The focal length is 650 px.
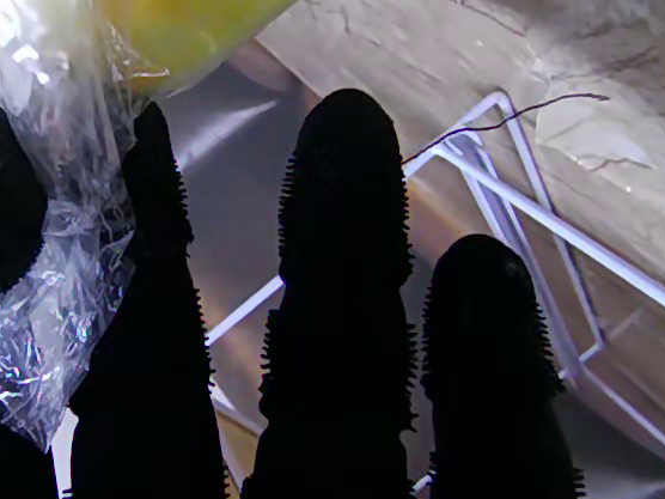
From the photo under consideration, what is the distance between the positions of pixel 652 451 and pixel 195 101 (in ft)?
1.409

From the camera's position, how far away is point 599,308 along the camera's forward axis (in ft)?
1.307

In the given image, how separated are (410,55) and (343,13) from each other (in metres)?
0.052

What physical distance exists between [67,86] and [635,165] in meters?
0.182

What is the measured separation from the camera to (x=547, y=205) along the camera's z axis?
1.029 ft

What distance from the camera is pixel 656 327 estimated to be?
0.354 meters

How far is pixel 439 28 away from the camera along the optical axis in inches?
10.22

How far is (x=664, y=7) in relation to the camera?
0.158 metres

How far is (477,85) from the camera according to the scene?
0.275m

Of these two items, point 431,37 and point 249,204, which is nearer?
point 431,37

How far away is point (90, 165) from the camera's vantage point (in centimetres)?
9.8

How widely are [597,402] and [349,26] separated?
0.296 metres

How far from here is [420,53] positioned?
297 mm

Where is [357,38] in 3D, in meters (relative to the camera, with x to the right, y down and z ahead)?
(0.011, -0.112, 0.355)

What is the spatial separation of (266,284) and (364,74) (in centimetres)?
20.1

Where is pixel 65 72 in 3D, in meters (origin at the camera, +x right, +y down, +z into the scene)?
(-0.040, -0.027, 0.091)

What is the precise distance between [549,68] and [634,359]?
10.04 inches

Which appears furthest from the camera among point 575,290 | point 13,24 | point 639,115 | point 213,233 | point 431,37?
point 213,233

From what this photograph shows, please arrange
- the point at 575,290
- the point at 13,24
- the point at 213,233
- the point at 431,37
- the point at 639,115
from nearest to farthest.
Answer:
the point at 13,24
the point at 639,115
the point at 431,37
the point at 575,290
the point at 213,233

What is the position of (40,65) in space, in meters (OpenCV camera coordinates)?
(-0.043, -0.028, 0.090)

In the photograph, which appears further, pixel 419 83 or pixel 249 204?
pixel 249 204

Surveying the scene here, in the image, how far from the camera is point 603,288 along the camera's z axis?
1.215 ft

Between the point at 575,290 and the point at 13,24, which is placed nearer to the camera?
the point at 13,24
